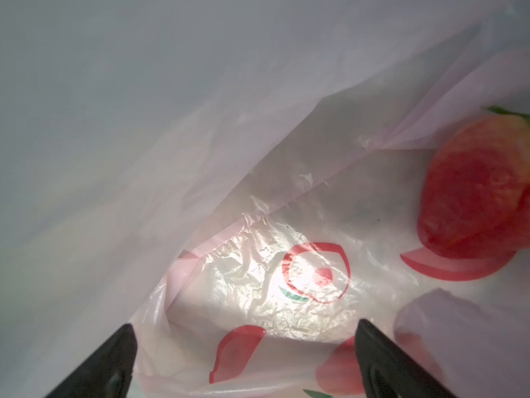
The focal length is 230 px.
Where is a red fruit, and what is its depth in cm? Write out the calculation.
Location: (486, 192)
Edge pixels: (489, 257), (501, 109)
Size in pixels = sqrt((501 - 489)^2 + (257 - 109)^2) = 148 px
Real size ≈ 8.1 cm
Distance = focal length * real size / size in pixels = 230 * 8.1 / 148 = 12.6 cm
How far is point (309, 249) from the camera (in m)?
0.178
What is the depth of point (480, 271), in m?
0.140
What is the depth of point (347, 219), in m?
0.167
